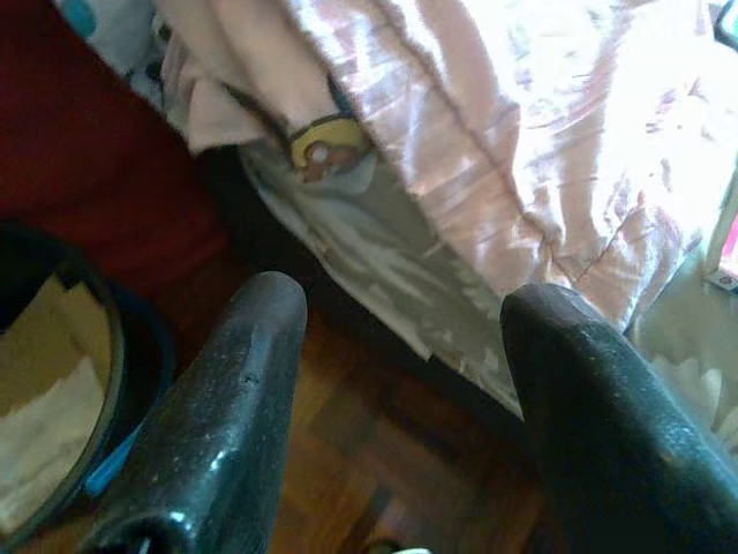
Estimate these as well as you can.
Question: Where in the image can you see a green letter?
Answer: I can't see the green letter here.

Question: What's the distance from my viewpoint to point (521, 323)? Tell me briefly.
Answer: Estimated at 9.4 centimetres.

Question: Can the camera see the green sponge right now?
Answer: no

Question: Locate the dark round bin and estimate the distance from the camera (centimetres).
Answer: (46, 382), 52.0 centimetres

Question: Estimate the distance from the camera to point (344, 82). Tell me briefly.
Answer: Somewhere near 29.0 centimetres.

